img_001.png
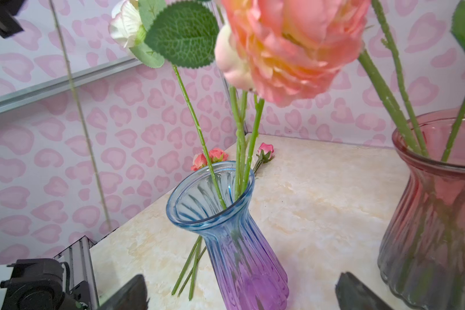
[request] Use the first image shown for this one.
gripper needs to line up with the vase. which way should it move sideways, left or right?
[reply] right
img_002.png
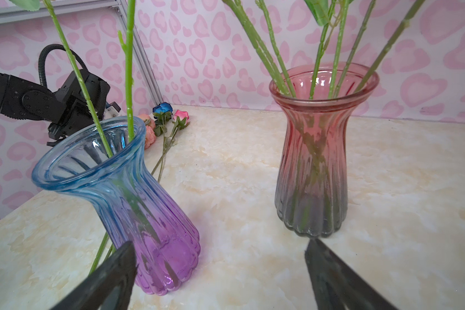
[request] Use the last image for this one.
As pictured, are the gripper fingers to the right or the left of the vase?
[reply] right
